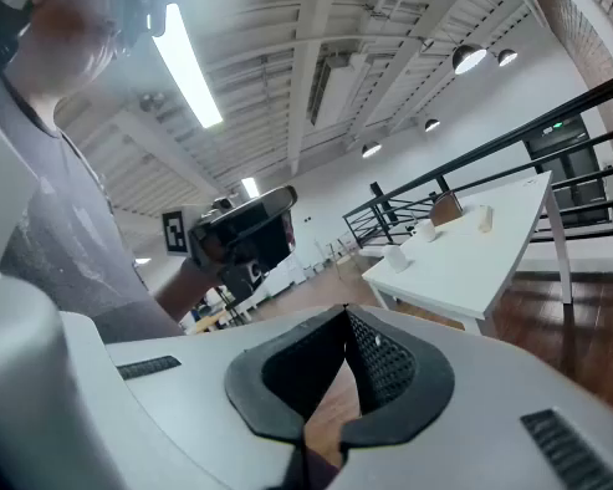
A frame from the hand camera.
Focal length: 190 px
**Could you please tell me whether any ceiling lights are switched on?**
Yes, some of the ceiling lights are on.

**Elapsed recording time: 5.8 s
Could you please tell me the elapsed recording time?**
5.8 s

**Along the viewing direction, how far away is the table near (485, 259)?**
0.35 m.

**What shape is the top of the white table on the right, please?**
Rectangular

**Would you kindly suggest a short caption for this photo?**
Gripper view of a bright indoor workspace

